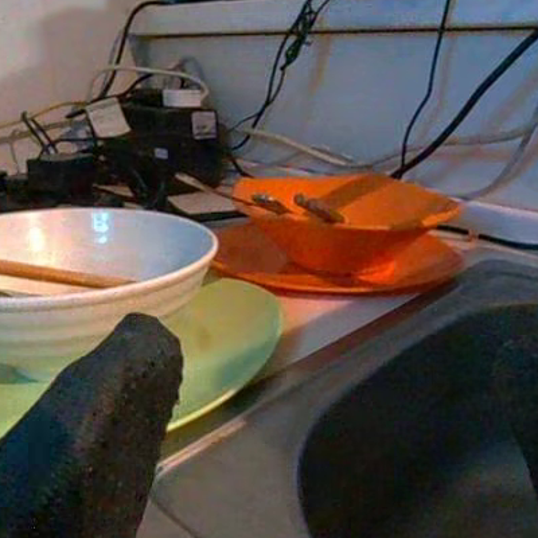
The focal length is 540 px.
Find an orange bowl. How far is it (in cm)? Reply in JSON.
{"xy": [386, 213], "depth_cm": 49.2}
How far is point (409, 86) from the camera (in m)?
0.538
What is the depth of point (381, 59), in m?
0.550
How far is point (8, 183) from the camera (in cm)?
56.1
